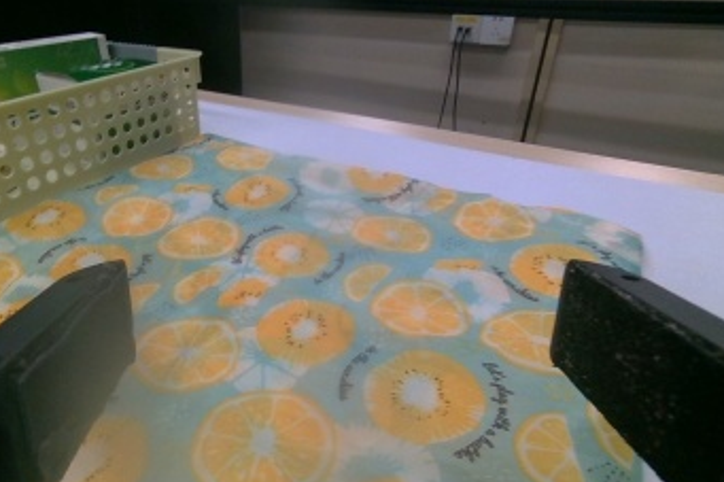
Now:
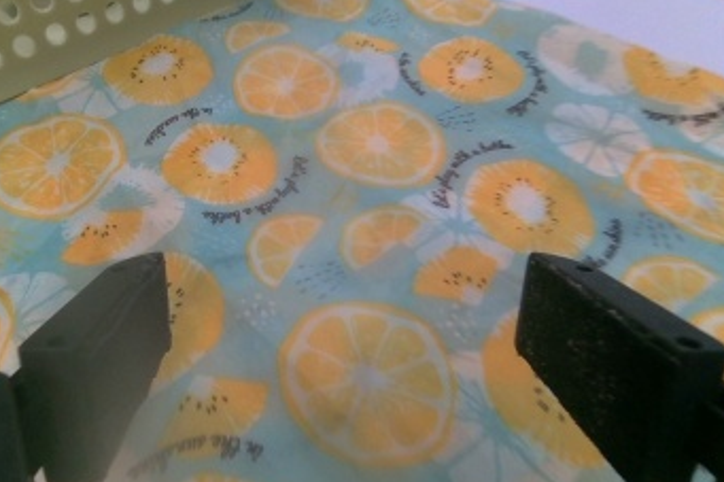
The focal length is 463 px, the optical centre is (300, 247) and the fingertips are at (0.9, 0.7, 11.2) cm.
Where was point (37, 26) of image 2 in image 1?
out of view
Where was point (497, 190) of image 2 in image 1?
[272, 249]
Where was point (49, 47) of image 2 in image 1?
out of view
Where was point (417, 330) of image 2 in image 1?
[218, 324]
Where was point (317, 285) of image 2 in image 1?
[156, 314]
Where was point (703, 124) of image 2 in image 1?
[395, 199]
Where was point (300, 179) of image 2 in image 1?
[146, 266]
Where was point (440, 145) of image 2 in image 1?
[238, 233]
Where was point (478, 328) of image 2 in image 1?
[255, 316]
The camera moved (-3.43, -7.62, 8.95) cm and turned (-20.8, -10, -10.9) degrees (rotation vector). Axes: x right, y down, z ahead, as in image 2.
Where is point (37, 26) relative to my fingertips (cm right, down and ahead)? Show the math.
Same point in image 1: out of view, so can't triangulate
Estimated depth ≈ 19.8 cm
Right of the camera ≈ -11.4 cm
Down from the camera ≈ -9.6 cm
Offset = (right, down, depth) − fingertips = (-11.4, -9.6, 19.8) − (0.9, 0.7, 11.2) = (-12.3, -10.3, 8.6) cm
Between the fingers? no
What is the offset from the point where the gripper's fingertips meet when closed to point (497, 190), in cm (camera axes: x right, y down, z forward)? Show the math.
Same point in image 1: (272, 249)
Lens distortion: small
Without the rotation = (272, 249) rotated by (20.8, 10, 10.9) degrees = (372, 76)
Disparity in x = 372 − 497 = -125 px
Pixels from centre = 372 − 300 = 72 px
Depth = (focal length × move right − pixels from centre × move ahead) ÷ disparity = (463 × (-3.43) − 72 × 8.95) ÷ (-125) = (-1588.09 − 644.4) ÷ (-125) = -2232.49 ÷ (-125) = 17.9 cm
Right of the camera = (x − centre x) × depth ÷ focal length = (497 − 300) × 17.9 ÷ 463 = 7.6 cm
Down from the camera = (y − centre y) × depth ÷ focal length = (190 − 247) × 17.9 ÷ 463 = -2.2 cm
Offset = (right, down, depth) − fingertips = (7.6, -2.2, 17.9) − (0.9, 0.7, 11.2) = (6.7, -2.9, 6.7) cm
Between the fingers? no
